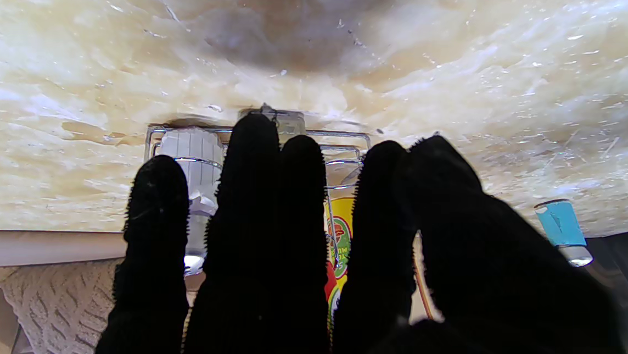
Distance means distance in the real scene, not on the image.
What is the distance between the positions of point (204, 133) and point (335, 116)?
0.09m

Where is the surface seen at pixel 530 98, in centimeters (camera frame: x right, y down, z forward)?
(15.2, -5.6, 21.9)

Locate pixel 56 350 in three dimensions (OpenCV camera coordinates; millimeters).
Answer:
(-299, 203, 329)

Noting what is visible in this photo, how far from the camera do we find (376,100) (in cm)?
20.5

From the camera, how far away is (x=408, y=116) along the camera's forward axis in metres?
0.23

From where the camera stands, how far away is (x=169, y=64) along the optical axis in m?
0.16

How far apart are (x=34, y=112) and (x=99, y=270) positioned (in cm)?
30.0

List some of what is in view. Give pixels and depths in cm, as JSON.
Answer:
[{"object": "white-capped shaker", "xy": [191, 153], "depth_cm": 18.8}, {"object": "blue-labelled small bottle", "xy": [561, 227], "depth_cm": 45.7}, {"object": "rack", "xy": [342, 141], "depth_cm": 24.9}]

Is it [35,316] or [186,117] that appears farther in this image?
[35,316]

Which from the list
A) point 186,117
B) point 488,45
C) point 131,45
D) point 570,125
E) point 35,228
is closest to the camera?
point 131,45

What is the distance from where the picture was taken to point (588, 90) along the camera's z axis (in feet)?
0.71

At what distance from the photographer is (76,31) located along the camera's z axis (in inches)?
5.16

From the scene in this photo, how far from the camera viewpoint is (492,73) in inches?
7.50

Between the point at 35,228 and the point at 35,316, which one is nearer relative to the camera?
the point at 35,316

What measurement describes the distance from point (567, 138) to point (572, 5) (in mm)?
177

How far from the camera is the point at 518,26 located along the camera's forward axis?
158 mm

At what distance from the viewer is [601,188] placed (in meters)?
0.44

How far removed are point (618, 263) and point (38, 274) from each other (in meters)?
1.29
